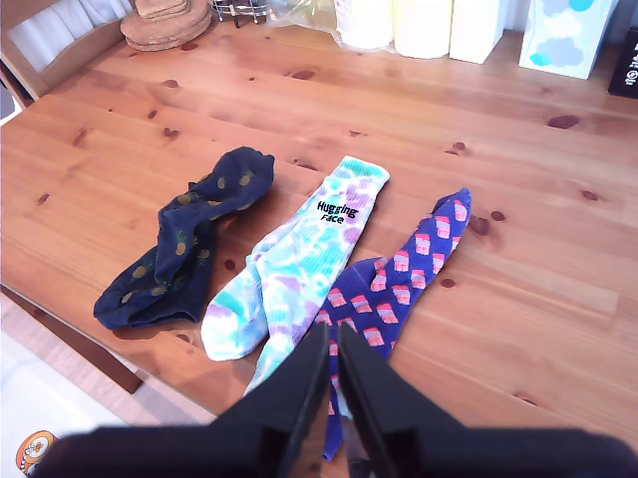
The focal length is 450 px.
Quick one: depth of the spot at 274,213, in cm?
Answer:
56.8
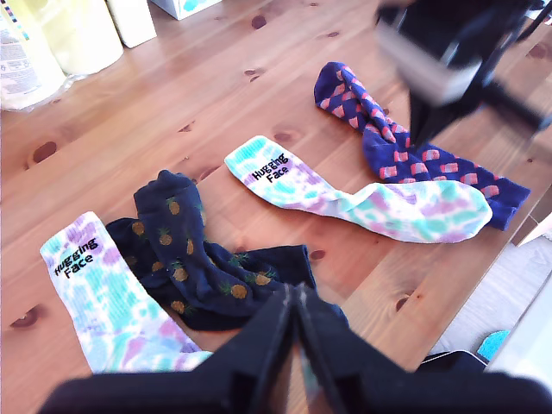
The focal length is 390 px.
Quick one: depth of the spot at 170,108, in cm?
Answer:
57.1
